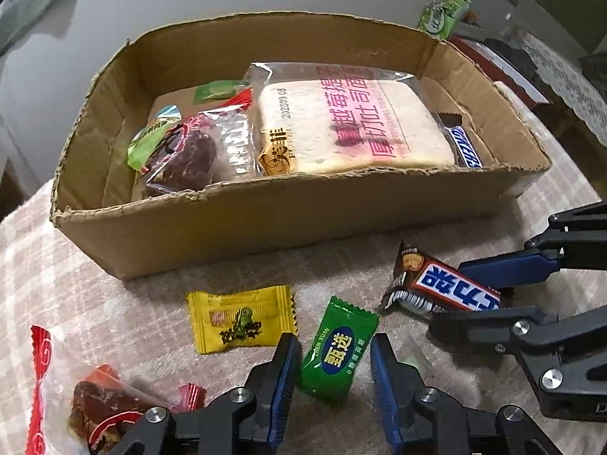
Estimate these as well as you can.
**Question:** If the yellow packet at (248,318) and the green packet at (346,329) swapped places, on which side of the green packet at (346,329) would the yellow packet at (248,318) then be in the image, right or left?
**Answer:** right

**Question:** After mirroring the image horizontally, which of the two has the larger x coordinate, the green packet at (346,329) or the yellow packet at (248,318)?
**Answer:** the yellow packet

